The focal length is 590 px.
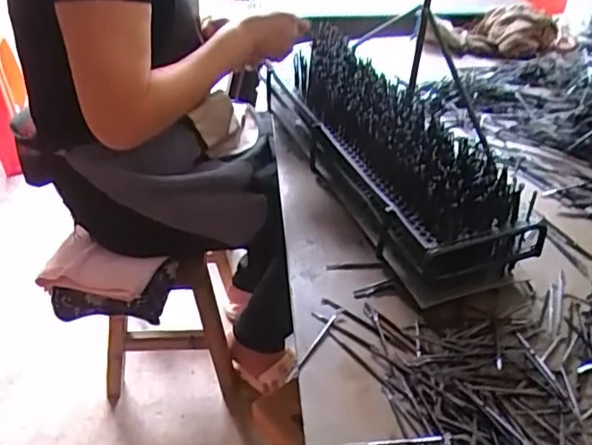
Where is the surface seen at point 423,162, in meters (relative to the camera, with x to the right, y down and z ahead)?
(0.143, -0.067, 0.668)

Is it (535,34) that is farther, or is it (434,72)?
(535,34)

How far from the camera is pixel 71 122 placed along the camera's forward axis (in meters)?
0.887

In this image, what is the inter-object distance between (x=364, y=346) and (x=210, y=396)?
2.371 ft

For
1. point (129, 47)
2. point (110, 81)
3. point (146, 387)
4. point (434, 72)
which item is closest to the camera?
point (129, 47)

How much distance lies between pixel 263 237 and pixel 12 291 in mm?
734

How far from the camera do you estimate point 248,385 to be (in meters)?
1.229

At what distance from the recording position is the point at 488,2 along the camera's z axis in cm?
142.5

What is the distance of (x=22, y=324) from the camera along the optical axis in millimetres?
1415

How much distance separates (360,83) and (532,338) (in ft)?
1.359

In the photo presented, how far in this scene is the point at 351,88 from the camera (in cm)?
83.1

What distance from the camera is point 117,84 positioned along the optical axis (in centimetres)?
83.1

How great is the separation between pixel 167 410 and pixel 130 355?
168 millimetres

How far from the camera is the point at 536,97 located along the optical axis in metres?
1.144

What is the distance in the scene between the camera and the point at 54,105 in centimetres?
88.2

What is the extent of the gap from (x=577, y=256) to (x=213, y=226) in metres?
0.515

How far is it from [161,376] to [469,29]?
3.458 feet

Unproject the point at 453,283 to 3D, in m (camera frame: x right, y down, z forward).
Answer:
(0.171, 0.066, 0.649)

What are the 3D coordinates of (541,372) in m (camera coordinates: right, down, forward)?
(0.242, 0.149, 0.590)

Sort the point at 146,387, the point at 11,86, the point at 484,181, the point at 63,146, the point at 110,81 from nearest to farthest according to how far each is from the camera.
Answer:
the point at 484,181 < the point at 110,81 < the point at 63,146 < the point at 146,387 < the point at 11,86

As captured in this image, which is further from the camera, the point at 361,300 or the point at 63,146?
the point at 63,146

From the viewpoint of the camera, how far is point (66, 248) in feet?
3.472
